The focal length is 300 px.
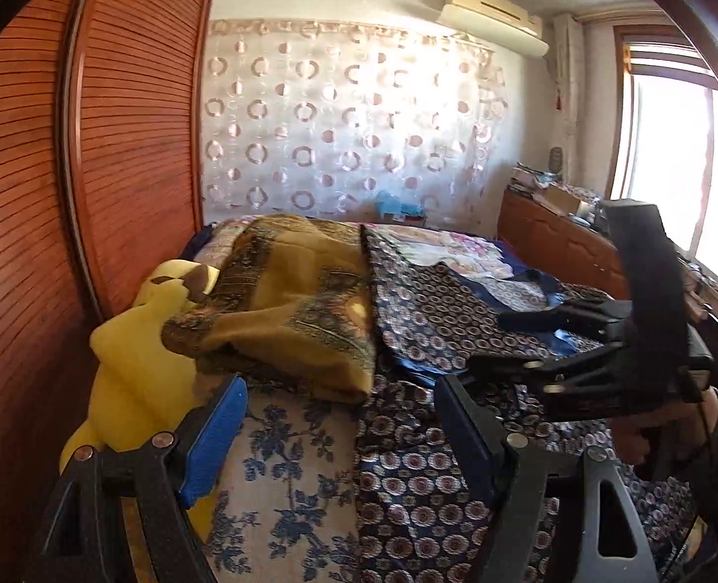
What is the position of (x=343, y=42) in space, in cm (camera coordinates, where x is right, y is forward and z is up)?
(-7.0, 148.4, 161.6)

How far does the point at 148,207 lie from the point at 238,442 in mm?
804

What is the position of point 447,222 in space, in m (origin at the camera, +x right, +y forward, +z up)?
(0.655, 2.154, 0.509)

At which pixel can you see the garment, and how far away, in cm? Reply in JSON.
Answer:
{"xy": [445, 312], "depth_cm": 34.5}

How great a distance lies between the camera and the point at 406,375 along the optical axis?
0.230 meters

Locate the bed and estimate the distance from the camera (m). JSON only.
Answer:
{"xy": [294, 488], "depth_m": 0.164}

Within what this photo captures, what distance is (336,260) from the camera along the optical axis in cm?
29.4

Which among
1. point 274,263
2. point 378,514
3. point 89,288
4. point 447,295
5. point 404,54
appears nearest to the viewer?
point 378,514

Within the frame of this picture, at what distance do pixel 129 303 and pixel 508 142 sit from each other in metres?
2.408

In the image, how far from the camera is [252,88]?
156.1cm

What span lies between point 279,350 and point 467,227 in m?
2.231

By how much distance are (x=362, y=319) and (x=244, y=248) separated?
14.5 cm

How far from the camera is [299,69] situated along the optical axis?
5.079ft

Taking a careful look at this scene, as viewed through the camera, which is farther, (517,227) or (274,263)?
(517,227)

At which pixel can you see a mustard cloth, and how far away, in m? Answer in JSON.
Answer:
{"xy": [294, 297], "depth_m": 0.255}

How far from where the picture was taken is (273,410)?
0.219m

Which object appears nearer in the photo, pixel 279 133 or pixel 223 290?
pixel 223 290

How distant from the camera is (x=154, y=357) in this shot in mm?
287

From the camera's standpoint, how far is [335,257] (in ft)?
0.974

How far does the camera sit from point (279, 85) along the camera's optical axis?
1.582m

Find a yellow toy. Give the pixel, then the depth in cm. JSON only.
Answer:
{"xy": [135, 365], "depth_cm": 27.4}
